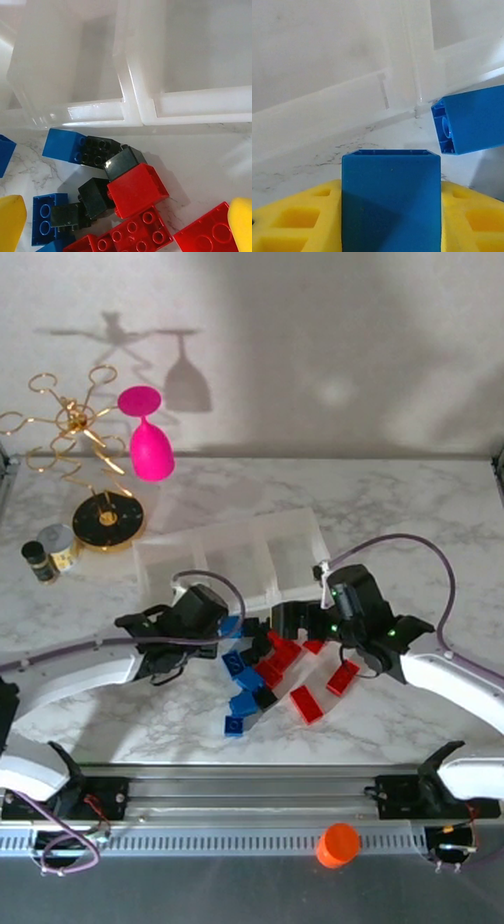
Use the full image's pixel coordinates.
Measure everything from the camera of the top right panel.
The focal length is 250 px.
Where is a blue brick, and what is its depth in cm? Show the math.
Position in the image: (390, 182)
Edge pixels: (342, 210), (440, 210)
Size in the image = 440 − 342 = 98 px
Physical size ≈ 2.8 cm
Distance from the camera = focal length × physical size / size in the image = 250 × 2.8 / 98 = 7.1 cm
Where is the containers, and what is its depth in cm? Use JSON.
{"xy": [307, 115], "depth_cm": 16.0}
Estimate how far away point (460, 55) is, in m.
0.133
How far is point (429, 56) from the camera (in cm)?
12.6
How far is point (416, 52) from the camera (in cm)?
12.3
